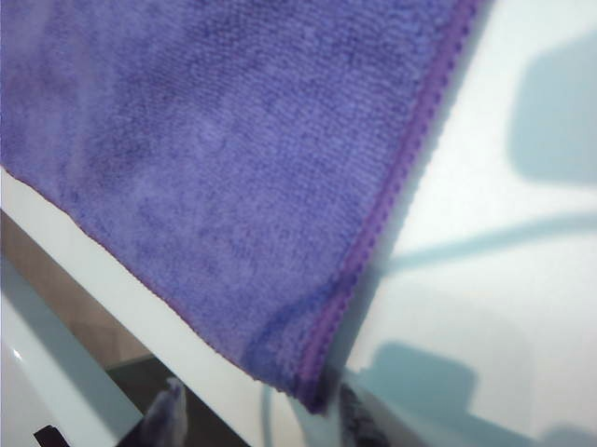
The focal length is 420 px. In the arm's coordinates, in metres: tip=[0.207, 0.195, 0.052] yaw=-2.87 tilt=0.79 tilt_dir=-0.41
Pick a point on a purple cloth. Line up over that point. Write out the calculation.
Purple cloth: pixel (230, 143)
Spot straight below the gripper: (312, 362)
Error right in the image ≈ -0.033 m
Error up in the image ≈ 0.057 m
Image right, in the arm's axes = (cos(yaw), sin(yaw)) = (cos(-2.87), sin(-2.87)) = (-0.963, -0.268)
Image up, in the arm's axes = (-sin(yaw), cos(yaw)) = (0.268, -0.963)
Move = error right × image right + error up × image up = -0.033 × (-0.963, -0.268) + 0.057 × (0.268, -0.963) = (0.047, -0.046) m
New position = tip + move = (0.207, 0.195) + (0.047, -0.046) = (0.254, 0.149) m
Length of the move = √(0.047² + (-0.046)²) = 0.066 m
Lined up to begin with (within 0.02 m)? 0.066 ≥ 0.02, so no
